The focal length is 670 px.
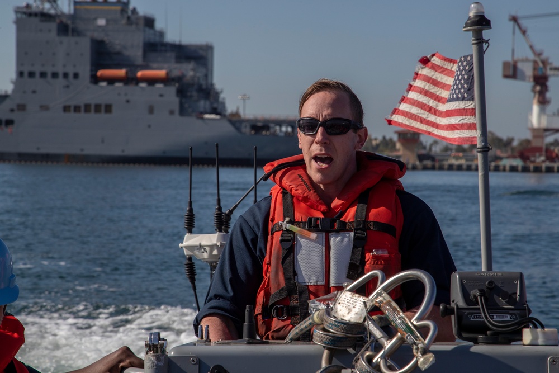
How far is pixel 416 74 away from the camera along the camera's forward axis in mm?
5035

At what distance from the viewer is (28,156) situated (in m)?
71.9

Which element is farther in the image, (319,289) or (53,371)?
(53,371)

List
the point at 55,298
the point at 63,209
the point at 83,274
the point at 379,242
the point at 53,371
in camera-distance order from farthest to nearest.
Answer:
the point at 63,209, the point at 83,274, the point at 55,298, the point at 53,371, the point at 379,242

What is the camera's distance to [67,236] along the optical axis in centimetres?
2327

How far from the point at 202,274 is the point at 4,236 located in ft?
34.0

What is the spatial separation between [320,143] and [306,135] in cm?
7

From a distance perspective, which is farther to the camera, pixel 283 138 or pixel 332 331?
pixel 283 138

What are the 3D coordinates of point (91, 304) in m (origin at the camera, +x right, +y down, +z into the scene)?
(-3.34, 2.10, 11.91)

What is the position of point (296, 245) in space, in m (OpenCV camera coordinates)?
(0.07, 0.24, 2.74)

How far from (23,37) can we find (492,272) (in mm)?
76352

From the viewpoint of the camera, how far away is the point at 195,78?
240 ft

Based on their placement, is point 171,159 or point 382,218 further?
point 171,159

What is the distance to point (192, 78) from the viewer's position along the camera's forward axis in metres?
72.8

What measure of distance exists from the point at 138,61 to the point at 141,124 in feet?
28.6

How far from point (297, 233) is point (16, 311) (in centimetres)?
977

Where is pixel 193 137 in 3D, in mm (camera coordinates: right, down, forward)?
(-8767, -5026, 68375)

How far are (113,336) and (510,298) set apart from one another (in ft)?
26.5

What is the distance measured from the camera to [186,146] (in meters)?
69.5

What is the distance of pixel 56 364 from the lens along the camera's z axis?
795cm

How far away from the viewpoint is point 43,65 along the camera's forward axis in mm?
71875

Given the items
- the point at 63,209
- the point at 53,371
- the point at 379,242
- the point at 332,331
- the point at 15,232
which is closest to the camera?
the point at 332,331

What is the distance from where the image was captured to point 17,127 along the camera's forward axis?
2776 inches
